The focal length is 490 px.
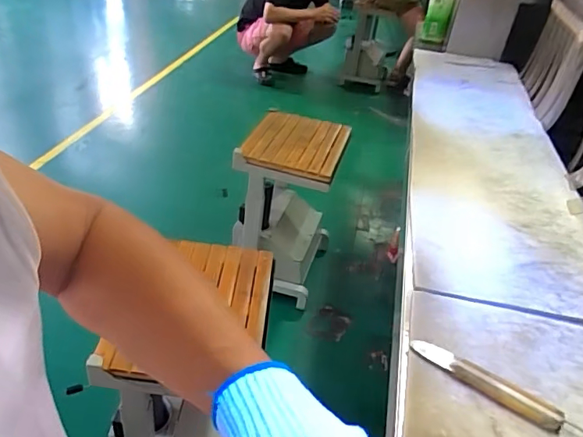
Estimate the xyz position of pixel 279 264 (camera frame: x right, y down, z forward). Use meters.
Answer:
(-0.043, 0.158, 1.642)

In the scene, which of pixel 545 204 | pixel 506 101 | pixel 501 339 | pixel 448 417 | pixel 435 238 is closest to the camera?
pixel 448 417

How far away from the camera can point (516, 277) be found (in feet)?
2.300

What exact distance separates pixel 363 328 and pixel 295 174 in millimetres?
578

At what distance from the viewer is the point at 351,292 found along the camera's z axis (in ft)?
5.786

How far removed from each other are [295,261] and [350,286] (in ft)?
0.933

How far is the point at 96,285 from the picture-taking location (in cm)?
36.2

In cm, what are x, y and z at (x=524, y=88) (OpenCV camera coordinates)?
(65.8, -36.3, 143.8)

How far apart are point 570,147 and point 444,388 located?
0.901m

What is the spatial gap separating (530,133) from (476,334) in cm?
74.5

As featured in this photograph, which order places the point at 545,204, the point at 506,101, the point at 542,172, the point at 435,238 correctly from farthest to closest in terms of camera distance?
the point at 506,101, the point at 542,172, the point at 545,204, the point at 435,238

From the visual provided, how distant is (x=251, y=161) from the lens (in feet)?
4.678

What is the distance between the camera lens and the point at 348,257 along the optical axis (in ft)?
6.317

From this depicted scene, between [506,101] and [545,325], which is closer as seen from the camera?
[545,325]

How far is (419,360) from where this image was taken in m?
0.554

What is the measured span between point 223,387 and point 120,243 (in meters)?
0.151

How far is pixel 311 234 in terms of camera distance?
1729 mm

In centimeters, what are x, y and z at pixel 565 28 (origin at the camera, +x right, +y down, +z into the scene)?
(67.8, -46.7, 127.4)

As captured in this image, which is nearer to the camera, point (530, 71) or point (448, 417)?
point (448, 417)

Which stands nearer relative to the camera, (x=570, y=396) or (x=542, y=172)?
(x=570, y=396)

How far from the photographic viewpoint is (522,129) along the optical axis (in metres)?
1.193

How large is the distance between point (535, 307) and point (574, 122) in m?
0.693

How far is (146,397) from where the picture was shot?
911mm
